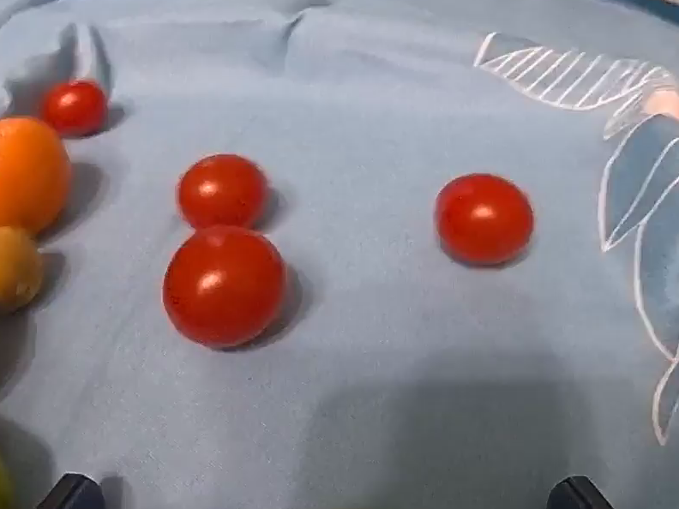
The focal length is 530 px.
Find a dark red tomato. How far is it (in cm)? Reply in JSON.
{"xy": [225, 284], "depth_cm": 12.3}
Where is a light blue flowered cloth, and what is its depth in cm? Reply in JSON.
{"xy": [534, 51], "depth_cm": 19.9}
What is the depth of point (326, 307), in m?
0.147
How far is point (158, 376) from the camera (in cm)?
13.2
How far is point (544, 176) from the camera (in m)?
0.185
